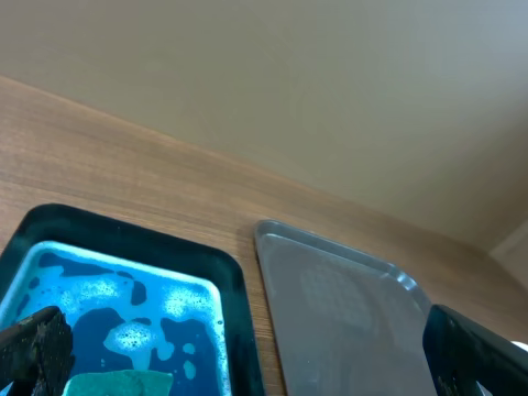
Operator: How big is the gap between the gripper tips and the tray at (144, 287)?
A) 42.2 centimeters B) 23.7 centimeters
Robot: B
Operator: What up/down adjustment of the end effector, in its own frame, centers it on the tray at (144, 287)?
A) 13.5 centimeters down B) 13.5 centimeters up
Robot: A
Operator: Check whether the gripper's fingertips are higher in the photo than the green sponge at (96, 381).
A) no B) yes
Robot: B
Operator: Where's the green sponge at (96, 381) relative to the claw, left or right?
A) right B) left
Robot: B
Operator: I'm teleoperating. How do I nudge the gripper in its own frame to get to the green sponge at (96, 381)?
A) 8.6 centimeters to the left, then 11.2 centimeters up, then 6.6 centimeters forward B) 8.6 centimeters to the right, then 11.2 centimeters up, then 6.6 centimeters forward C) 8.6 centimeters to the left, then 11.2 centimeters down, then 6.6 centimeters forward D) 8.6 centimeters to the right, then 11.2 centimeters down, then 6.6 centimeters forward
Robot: C
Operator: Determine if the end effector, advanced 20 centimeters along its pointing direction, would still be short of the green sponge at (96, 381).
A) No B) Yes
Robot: A
